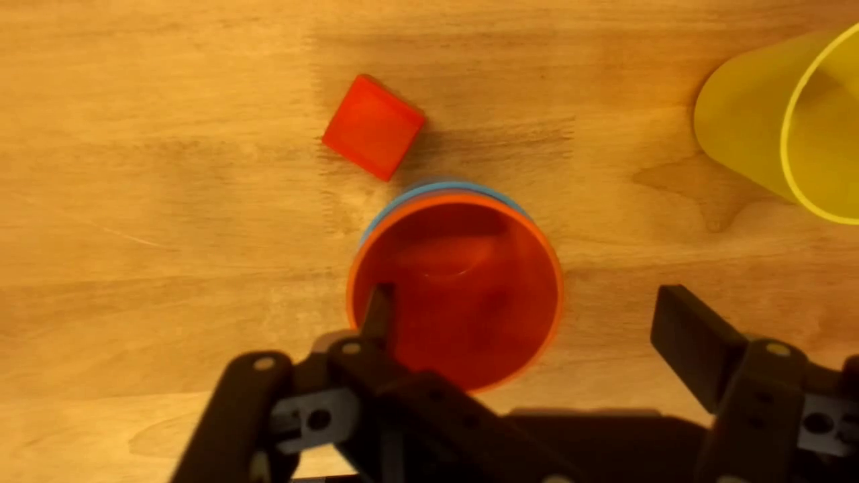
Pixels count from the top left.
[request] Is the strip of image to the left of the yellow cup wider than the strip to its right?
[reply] Yes.
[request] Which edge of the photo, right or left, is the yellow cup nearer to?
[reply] Right.
